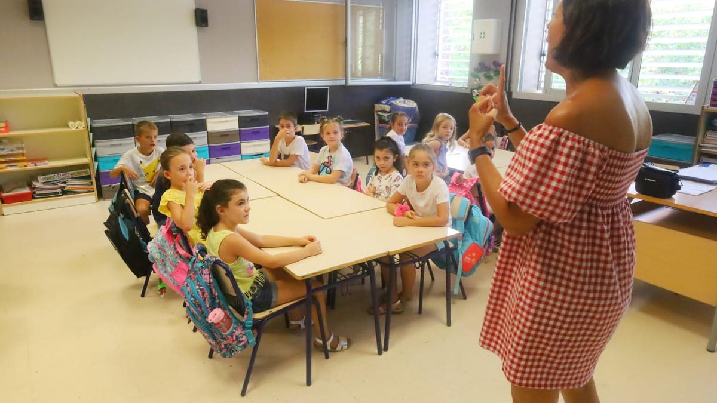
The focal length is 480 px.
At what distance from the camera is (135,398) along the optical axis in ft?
7.04

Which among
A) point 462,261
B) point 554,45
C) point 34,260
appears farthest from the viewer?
point 34,260

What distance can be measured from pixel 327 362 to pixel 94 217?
11.1ft

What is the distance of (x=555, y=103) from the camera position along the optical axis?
5.27 m

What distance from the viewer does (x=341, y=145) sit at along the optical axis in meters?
3.61

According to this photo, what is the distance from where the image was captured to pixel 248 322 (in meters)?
2.03

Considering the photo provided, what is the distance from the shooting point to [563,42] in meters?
1.08

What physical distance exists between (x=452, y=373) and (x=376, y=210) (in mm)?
973

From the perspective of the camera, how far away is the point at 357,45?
6.95m

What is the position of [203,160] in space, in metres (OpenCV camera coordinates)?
(-1.03, -0.27, 3.16)

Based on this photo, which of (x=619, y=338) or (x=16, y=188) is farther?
(x=16, y=188)

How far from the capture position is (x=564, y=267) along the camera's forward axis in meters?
1.13

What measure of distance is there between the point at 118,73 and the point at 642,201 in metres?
5.26

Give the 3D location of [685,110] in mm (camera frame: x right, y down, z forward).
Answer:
(2857, -798, 4156)

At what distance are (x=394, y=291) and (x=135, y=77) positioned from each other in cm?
423

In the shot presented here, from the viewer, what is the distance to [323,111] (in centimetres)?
679

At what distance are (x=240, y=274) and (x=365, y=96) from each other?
17.8 feet

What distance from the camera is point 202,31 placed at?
5.73 m

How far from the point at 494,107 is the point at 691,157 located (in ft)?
11.8

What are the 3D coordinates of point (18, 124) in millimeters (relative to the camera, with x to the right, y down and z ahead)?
(-3496, -792, 4891)

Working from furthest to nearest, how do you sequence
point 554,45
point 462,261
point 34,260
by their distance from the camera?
point 34,260 → point 462,261 → point 554,45

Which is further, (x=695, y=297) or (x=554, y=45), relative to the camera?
(x=695, y=297)

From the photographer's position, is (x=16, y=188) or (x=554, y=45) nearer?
(x=554, y=45)
